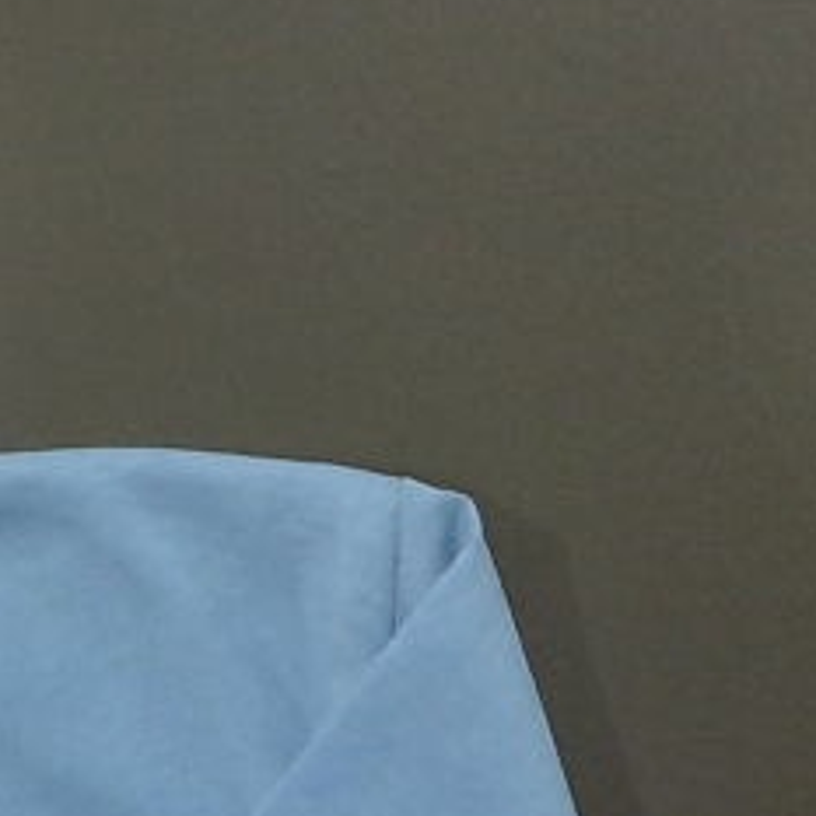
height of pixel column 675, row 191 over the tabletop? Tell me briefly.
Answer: Its height is 0.0 cm.
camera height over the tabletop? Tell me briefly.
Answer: The camera is at 28.2 cm.
